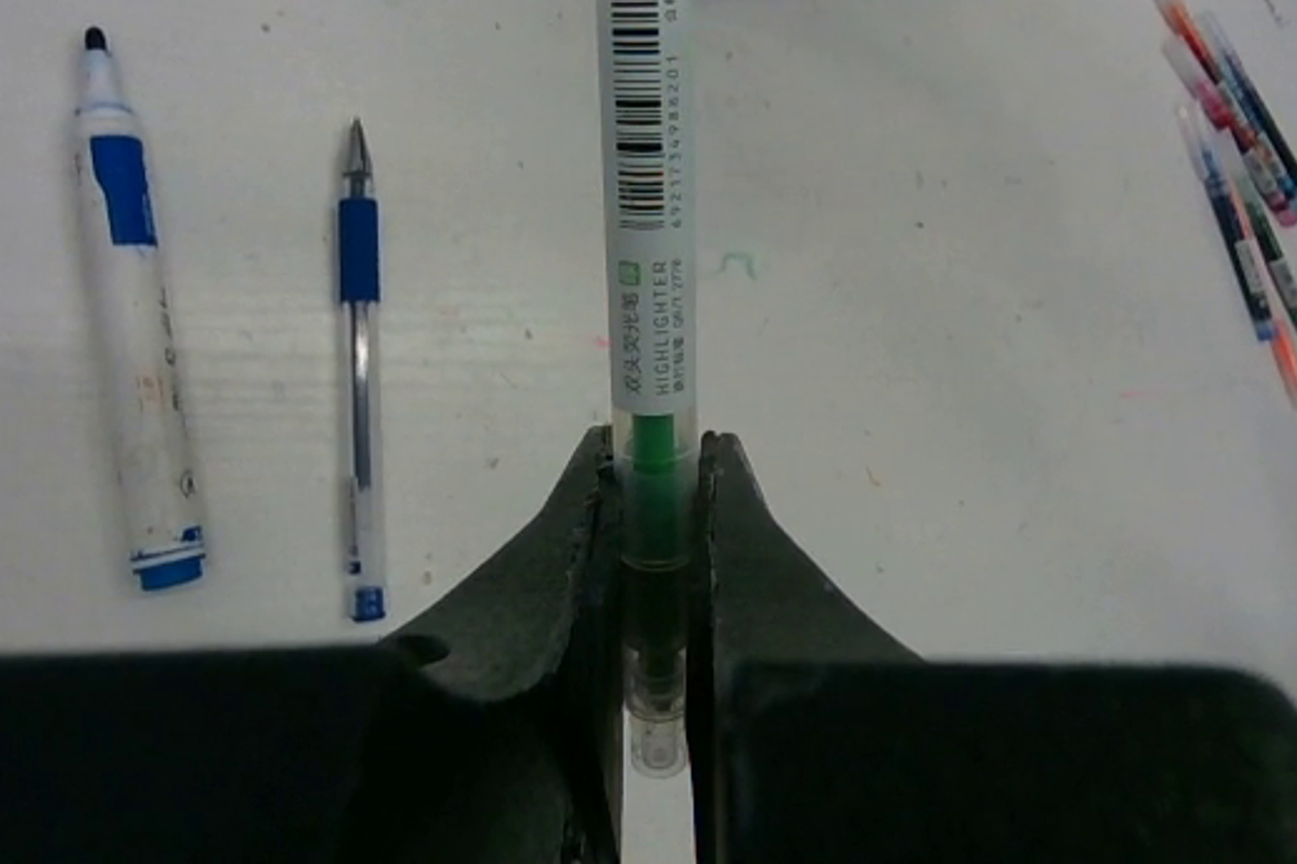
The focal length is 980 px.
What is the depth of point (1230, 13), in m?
0.619
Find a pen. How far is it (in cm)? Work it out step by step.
Position in the image: (126, 289)
Opposite edges: (87, 34), (173, 585)
Size in pixels = √((173 - 87)² + (585 - 34)²) = 558 px
Actual size ≈ 13.7 cm
Depth = focal length × actual size / size in pixels = 980 × 13.7 / 558 = 24.1 cm
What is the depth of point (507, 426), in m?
0.288
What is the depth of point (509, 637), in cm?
8.0
